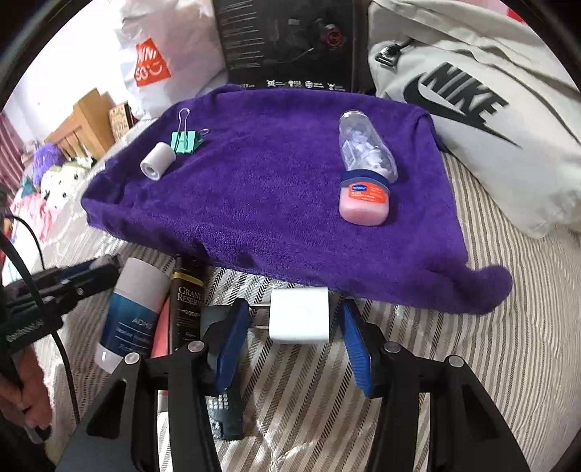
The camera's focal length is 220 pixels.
How far into the scene is the white-and-blue tube located at (133, 309), counting from the camera?
A. 104 millimeters B. 65 millimeters
A
Which is nearer to us in this shot, pixel (142, 94) or the white charger cube located at (300, 314)?
A. pixel (142, 94) B. the white charger cube located at (300, 314)
B
How much farther than the remote located at (223, 407) is pixel (123, 160) from the camera?
A. 61 millimeters B. 101 millimeters
B
Who is nearer to the camera, pixel (317, 234) or pixel (385, 128)?
A. pixel (385, 128) B. pixel (317, 234)
B
I'd like to know which is nearer the camera: pixel (198, 317) or pixel (418, 127).
A. pixel (418, 127) B. pixel (198, 317)
B
What's the z-distance of pixel (416, 307) from the camera?
A. 57 millimeters B. 116 millimeters
B
